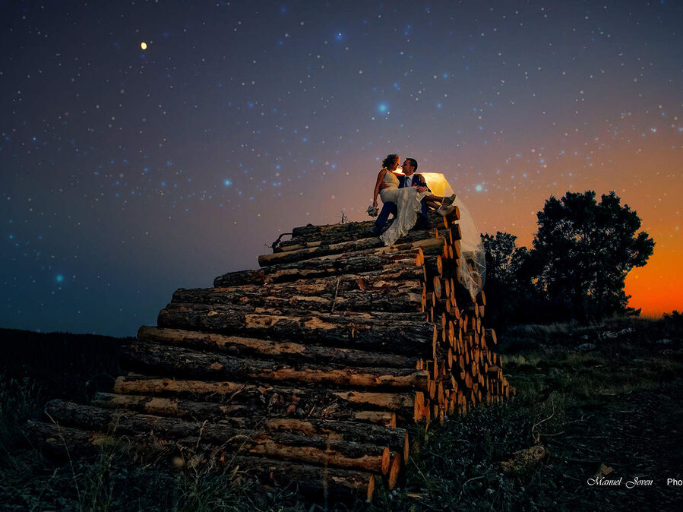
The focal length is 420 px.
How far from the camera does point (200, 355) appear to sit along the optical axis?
5.40 metres

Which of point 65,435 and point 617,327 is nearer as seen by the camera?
point 65,435

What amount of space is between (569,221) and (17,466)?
1295 inches

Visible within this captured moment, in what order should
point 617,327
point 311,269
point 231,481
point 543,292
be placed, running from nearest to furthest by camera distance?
point 231,481 → point 311,269 → point 617,327 → point 543,292

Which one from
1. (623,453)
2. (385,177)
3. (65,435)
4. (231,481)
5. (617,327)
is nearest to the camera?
(231,481)

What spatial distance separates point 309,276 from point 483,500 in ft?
14.2

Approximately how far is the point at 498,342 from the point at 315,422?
69.8ft

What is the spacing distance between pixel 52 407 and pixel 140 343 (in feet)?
3.84

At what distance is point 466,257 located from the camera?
320 inches

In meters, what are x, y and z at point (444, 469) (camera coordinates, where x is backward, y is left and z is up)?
(-4.43, -1.11, -2.30)

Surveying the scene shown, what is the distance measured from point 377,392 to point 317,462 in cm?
111

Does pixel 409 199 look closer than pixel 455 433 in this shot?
No

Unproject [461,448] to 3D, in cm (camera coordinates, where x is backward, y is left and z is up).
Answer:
(-499, -146, -234)

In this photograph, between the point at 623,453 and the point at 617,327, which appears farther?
the point at 617,327

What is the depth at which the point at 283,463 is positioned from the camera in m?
3.92

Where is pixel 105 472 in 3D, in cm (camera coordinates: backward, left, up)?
(-407, 226, -208)

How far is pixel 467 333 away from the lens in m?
8.01

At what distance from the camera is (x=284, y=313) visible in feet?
19.5

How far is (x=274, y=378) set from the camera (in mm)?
5065

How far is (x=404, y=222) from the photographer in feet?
25.8

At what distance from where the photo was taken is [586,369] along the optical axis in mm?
13015

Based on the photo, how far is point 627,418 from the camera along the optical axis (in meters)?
7.38

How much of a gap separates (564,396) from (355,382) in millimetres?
6300
